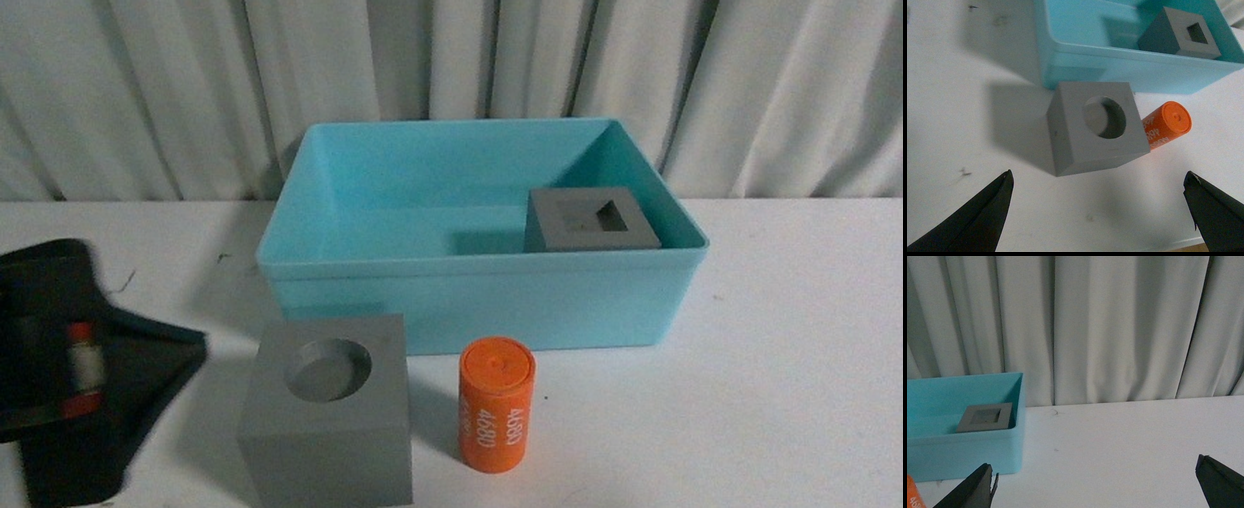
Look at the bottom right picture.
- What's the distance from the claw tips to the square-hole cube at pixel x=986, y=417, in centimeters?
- 40.9 centimeters.
